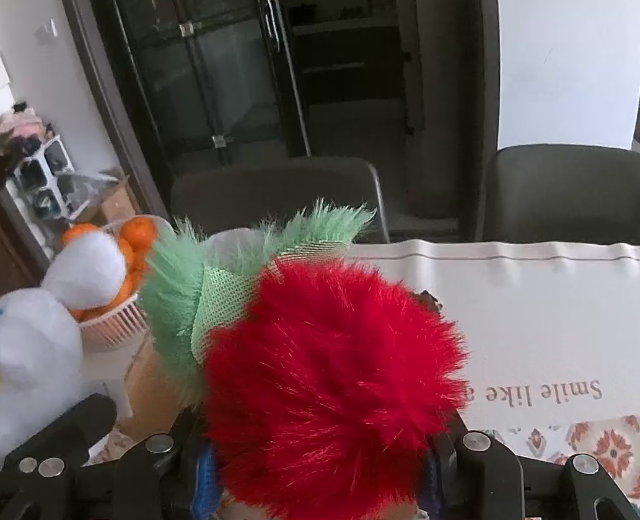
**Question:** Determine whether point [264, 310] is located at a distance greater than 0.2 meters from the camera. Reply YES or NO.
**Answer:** NO

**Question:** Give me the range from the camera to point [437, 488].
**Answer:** 0.067 meters, roughly.

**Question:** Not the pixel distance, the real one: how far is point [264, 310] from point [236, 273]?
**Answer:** Just about 0.015 meters.

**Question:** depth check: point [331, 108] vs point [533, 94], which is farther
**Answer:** Point [331, 108] is further away.

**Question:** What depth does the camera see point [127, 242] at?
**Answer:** 0.564 meters from the camera.

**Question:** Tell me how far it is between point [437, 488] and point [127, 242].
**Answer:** It's about 0.604 meters.

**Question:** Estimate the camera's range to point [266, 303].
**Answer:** 0.091 meters, roughly.

